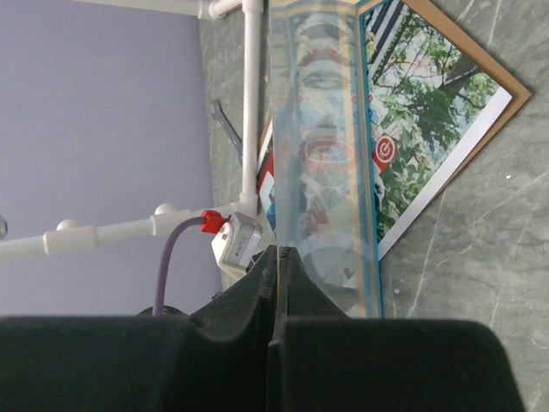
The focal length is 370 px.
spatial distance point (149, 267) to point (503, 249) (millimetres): 755
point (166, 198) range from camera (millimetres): 885
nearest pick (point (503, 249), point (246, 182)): point (503, 249)
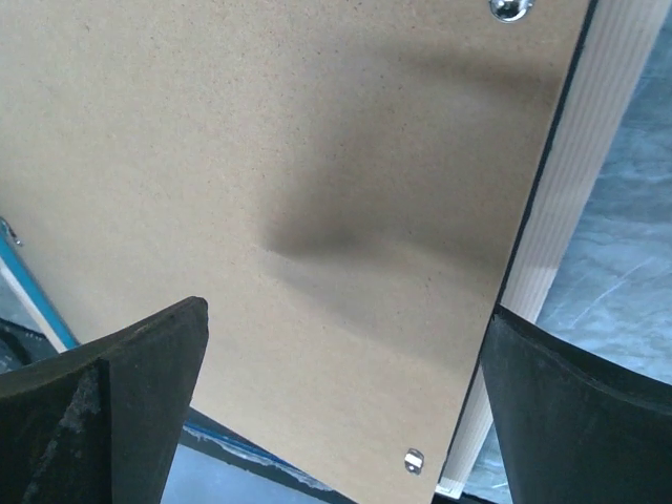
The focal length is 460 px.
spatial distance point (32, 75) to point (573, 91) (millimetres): 210
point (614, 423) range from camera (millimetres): 66
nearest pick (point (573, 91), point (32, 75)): point (573, 91)
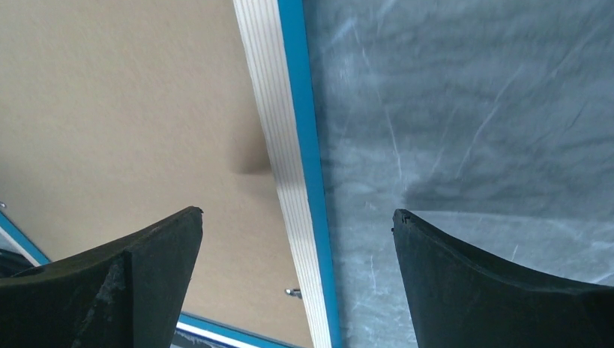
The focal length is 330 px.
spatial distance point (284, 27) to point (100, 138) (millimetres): 140
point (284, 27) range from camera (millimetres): 110
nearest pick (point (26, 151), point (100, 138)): point (100, 138)
